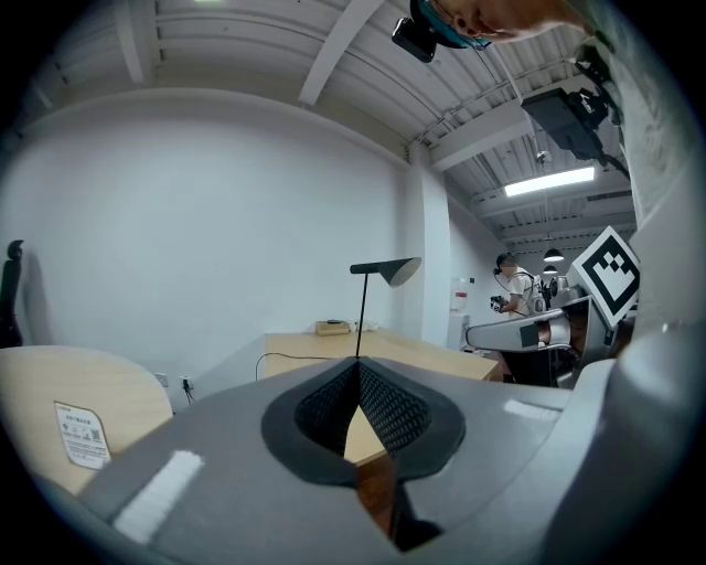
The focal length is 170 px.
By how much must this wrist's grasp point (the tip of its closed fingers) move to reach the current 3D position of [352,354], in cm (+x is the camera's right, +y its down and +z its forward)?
(-1.7, 34.0, 72.0)

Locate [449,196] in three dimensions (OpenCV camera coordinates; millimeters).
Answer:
(1483, -1290, 2233)

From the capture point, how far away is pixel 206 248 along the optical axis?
33.61 inches

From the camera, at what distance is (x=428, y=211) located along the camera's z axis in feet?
5.31

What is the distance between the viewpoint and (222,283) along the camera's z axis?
90.7 centimetres

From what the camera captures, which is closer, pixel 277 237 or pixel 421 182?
pixel 277 237

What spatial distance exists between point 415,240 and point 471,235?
77.30 inches

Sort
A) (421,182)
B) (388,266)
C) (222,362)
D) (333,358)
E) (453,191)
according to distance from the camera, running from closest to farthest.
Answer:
1. (388,266)
2. (333,358)
3. (222,362)
4. (421,182)
5. (453,191)

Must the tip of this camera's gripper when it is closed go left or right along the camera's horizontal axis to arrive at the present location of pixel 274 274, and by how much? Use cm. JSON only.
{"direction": "left", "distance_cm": 55.8}

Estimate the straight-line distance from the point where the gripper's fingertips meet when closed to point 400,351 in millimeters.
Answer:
902

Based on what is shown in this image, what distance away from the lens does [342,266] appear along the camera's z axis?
4.442ft

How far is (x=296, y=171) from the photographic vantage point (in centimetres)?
114.7

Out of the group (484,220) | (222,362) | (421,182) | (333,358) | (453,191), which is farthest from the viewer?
(484,220)

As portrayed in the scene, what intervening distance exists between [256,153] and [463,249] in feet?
9.98

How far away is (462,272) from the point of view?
2443 millimetres

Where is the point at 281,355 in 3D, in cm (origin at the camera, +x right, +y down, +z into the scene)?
(-35.0, 36.9, 73.0)

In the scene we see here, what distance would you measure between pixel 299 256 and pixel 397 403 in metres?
1.21

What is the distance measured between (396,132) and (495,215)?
326.0 cm

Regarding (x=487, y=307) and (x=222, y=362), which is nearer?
(x=222, y=362)

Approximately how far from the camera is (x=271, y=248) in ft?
3.53

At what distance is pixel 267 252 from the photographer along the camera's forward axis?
106.1 cm

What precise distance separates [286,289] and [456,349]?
6.539ft

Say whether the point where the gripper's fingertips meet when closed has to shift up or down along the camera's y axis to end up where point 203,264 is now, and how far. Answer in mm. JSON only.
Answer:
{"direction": "up", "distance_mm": 152}

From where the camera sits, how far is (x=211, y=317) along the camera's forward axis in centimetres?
86.0

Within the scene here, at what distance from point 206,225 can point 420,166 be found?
83.48 inches

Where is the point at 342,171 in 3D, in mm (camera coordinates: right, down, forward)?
(-105, -983, 1357)

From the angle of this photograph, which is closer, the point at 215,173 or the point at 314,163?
the point at 215,173
